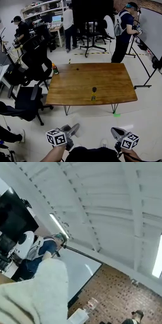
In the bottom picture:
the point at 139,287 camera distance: 280.6 cm
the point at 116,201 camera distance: 240.0 cm
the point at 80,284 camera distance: 169.0 cm
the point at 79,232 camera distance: 444.0 cm
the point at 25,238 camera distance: 140.0 cm
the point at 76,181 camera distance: 257.9 cm
